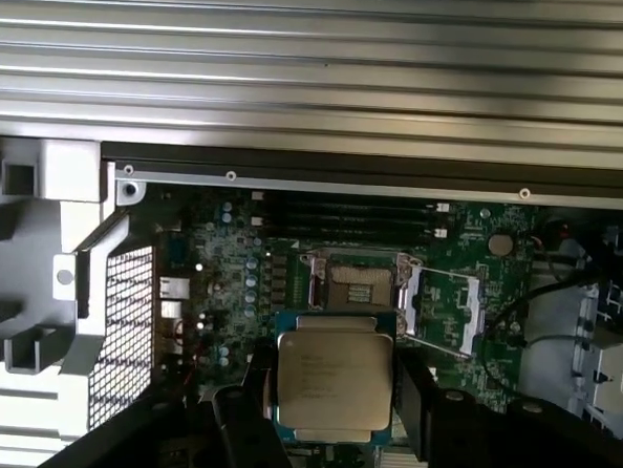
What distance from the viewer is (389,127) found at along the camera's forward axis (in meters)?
0.363

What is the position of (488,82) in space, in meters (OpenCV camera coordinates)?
(0.152, -0.131, 0.358)

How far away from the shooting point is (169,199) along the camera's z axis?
0.879 ft

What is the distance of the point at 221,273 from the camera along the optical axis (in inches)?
13.90

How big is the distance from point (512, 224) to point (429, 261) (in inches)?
2.94

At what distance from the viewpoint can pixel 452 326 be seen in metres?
0.353

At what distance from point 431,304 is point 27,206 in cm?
36.5

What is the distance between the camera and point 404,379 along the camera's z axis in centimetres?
12.8

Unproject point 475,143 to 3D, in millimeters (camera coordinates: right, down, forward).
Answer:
(143, -79, 362)

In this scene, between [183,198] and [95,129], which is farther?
[95,129]

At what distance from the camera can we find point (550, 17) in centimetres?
35.2

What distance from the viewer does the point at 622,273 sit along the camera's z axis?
314 mm

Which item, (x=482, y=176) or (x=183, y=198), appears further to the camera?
(x=183, y=198)

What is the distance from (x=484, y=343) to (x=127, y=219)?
28.7 centimetres

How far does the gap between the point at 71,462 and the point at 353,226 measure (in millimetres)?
286

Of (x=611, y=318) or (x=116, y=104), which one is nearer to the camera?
(x=611, y=318)

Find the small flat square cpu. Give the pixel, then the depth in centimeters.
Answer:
(333, 382), 13.8 centimeters

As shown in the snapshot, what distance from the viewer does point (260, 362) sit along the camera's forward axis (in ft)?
0.438
